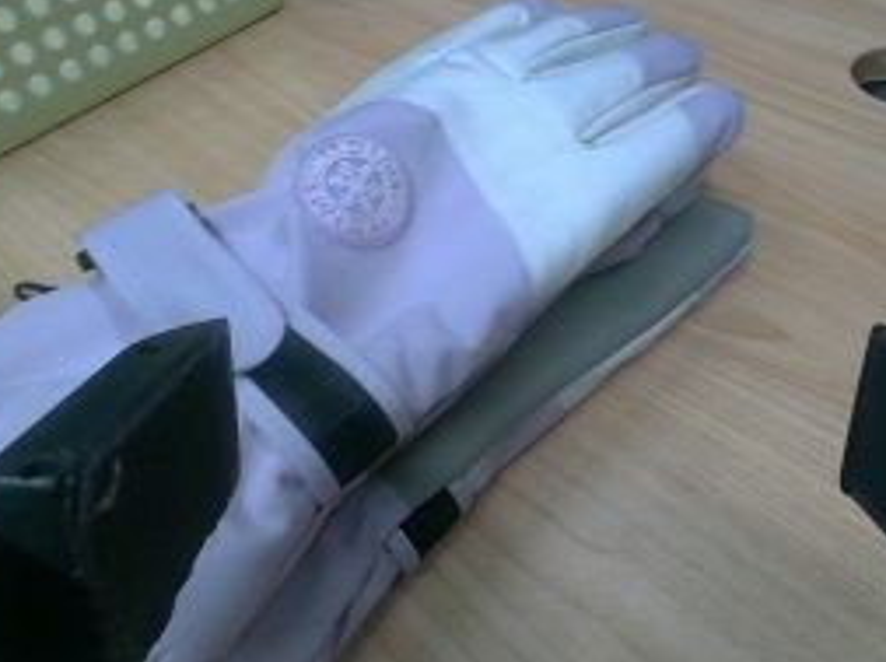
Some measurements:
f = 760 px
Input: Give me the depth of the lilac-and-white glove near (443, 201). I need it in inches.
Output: around 7.6 inches
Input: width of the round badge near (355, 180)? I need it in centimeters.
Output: around 2.7 centimeters
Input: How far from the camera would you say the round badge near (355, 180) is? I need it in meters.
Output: around 0.186 meters
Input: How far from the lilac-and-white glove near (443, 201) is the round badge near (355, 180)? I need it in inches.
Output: around 0.9 inches
